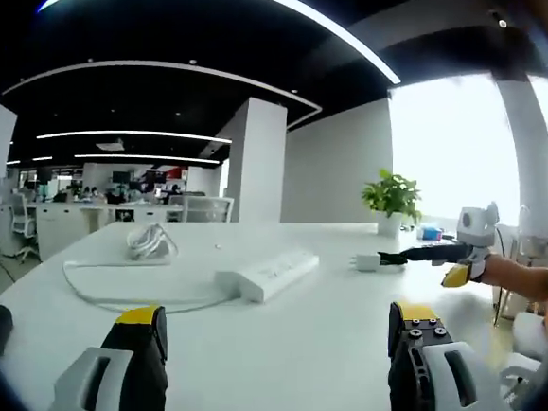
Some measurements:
the white desk seen at (274, 346) depth:
14.9 centimeters
closer: the spot at pixel (205, 113) or the potted plant seen at (393, 200):
the potted plant seen at (393, 200)
true distance the white power strip seen at (267, 274) to the potted plant seen at (393, 200):
90.0 centimeters
